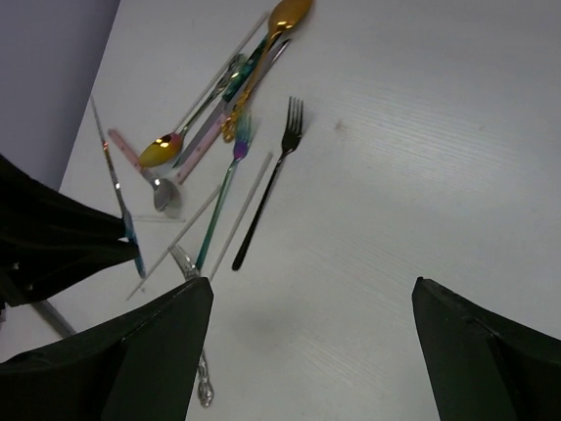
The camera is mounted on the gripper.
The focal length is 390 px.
Is the gold spoon located at x=286, y=14 on the gripper's right or left side? -> left
Depth to the gold spoon located at x=286, y=14, please. Give it in cm. Round it. -> approx. 44 centimeters
